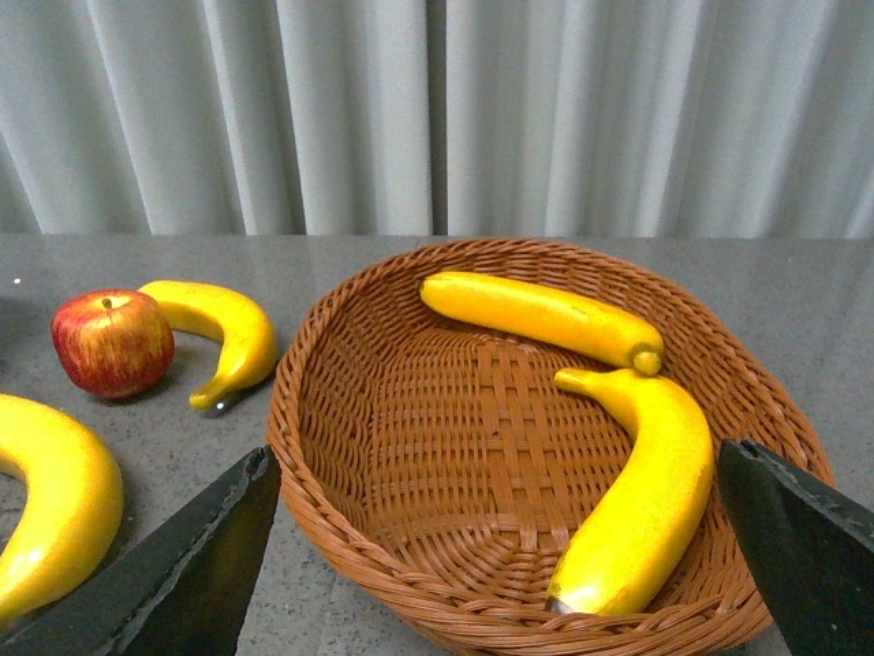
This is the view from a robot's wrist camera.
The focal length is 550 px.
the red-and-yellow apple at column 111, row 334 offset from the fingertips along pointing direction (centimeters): 22.0
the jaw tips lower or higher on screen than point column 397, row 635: higher
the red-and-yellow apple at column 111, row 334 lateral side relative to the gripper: left
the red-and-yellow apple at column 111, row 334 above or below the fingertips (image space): above
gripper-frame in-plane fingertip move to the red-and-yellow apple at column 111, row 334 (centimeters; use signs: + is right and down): -21.6, 10.2
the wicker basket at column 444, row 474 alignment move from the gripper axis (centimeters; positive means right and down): -0.5, 14.5
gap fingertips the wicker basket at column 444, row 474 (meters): 0.204
